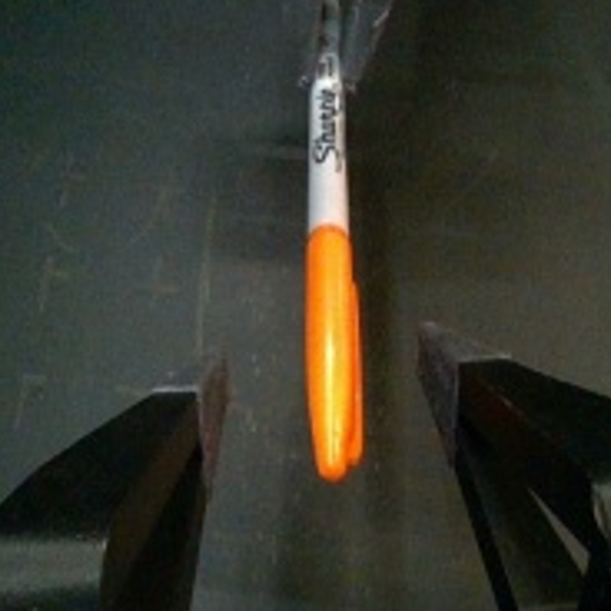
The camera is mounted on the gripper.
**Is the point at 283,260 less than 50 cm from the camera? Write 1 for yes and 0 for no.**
1

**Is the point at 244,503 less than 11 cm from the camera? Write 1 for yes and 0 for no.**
0

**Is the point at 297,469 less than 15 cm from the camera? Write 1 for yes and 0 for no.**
0

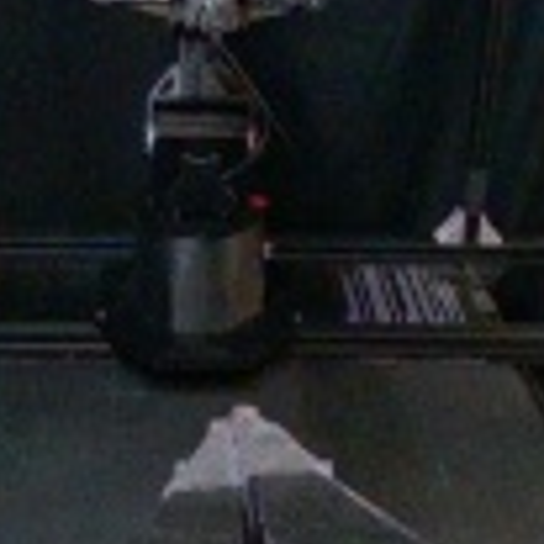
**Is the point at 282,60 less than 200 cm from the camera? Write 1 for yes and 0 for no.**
1

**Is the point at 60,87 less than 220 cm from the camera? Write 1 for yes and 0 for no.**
1

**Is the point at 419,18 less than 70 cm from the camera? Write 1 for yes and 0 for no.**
0

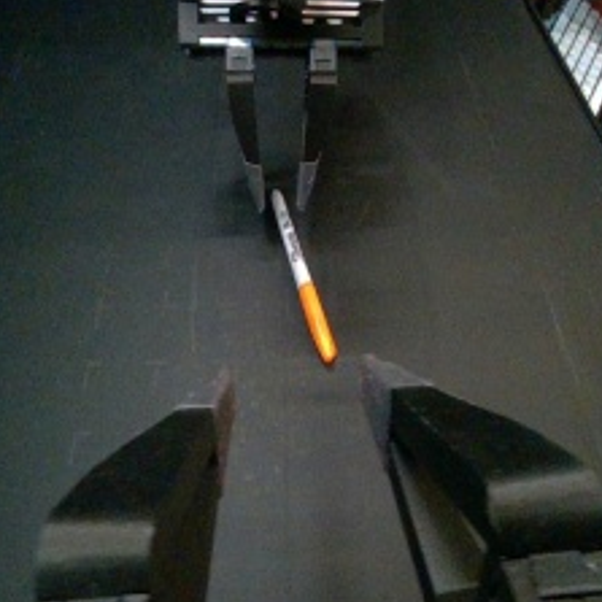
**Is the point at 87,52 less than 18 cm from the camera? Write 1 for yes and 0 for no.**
0

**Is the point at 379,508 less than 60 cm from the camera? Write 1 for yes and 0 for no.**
1

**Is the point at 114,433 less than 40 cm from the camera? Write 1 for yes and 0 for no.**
1

